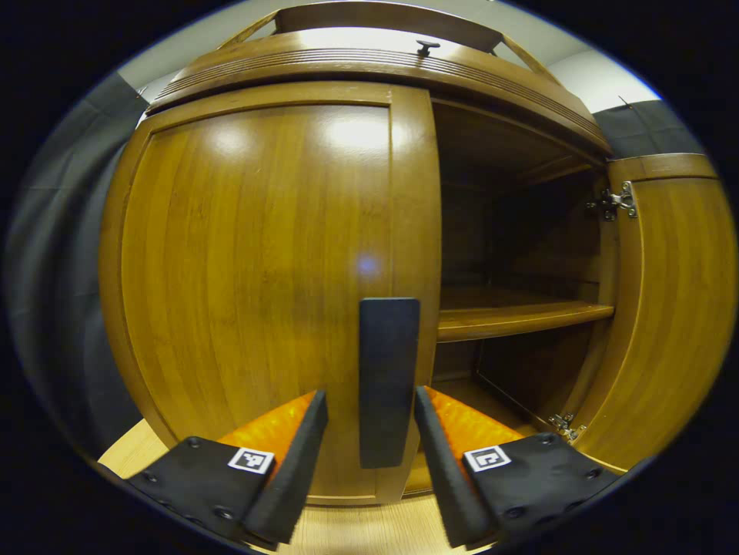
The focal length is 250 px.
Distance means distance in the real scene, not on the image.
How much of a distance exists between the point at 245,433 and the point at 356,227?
5.19 inches

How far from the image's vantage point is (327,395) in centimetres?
14.3

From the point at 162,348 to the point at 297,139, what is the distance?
7.56 inches

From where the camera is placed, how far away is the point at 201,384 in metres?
0.134

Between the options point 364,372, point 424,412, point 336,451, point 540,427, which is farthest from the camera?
point 540,427

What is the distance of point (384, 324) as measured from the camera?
128 millimetres

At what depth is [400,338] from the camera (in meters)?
0.128

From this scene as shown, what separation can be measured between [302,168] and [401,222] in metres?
0.070

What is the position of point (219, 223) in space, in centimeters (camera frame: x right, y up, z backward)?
(-9.1, 3.7, -12.7)

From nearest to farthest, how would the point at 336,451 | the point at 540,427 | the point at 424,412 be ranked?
the point at 424,412
the point at 336,451
the point at 540,427

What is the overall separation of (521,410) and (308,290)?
387 mm

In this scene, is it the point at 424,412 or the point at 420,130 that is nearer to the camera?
the point at 424,412

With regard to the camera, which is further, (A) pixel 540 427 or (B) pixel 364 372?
(A) pixel 540 427

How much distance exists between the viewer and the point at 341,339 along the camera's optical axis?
140 millimetres

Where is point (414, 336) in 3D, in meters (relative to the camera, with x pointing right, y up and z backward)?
(0.025, -0.036, -0.129)

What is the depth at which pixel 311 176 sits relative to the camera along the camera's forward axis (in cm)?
13.1

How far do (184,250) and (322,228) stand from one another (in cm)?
9.5

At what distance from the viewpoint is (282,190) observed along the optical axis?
13.0 centimetres

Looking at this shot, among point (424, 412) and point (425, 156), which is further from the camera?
point (425, 156)

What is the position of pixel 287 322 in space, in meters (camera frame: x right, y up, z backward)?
(-0.048, -0.030, -0.137)

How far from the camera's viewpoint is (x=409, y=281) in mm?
139

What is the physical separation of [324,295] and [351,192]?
71 mm

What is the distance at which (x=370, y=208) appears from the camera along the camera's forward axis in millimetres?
139
